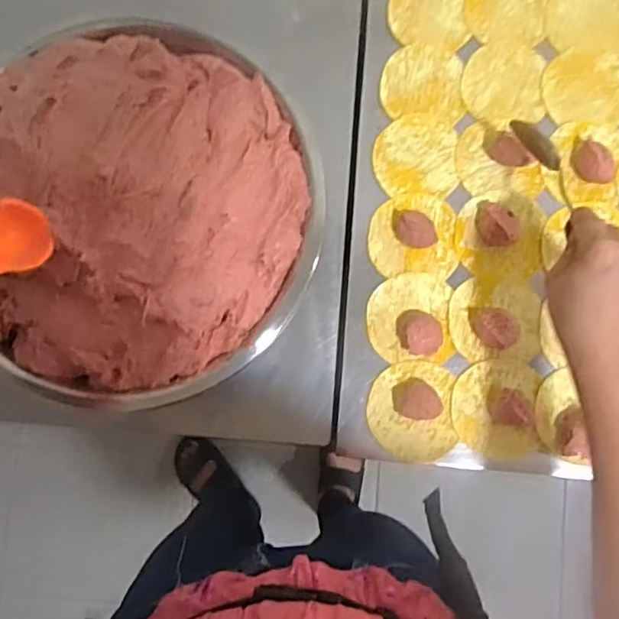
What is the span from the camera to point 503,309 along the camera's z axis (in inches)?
20.63

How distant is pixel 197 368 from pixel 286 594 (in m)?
0.158

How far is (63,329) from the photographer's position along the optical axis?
0.403m

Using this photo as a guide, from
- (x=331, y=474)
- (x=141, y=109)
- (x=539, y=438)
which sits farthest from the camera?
(x=331, y=474)

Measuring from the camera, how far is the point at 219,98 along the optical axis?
0.433 m

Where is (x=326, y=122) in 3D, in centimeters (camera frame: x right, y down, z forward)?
(1.6, -17.3, 55.9)

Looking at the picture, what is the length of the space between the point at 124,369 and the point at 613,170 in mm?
438

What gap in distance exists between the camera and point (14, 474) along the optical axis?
4.152 feet

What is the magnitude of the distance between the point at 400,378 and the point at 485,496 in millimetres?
796

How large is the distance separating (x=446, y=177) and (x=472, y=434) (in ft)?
0.745

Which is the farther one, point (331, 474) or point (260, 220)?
point (331, 474)

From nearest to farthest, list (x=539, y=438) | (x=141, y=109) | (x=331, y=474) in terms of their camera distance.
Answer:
(x=141, y=109), (x=539, y=438), (x=331, y=474)

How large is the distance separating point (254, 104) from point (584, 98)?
316 millimetres

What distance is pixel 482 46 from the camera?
552 mm

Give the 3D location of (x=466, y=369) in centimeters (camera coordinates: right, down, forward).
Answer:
(13.6, 5.2, 52.1)

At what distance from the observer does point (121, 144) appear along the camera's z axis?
38.7 centimetres

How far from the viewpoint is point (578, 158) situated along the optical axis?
53.3 centimetres

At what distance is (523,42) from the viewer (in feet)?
1.816

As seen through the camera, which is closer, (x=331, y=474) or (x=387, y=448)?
(x=387, y=448)

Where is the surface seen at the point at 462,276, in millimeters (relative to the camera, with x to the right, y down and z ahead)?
(135, -29, 530)

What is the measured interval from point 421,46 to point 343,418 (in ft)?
1.132

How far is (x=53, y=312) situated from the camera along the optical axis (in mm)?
400

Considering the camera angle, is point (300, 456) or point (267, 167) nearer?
point (267, 167)
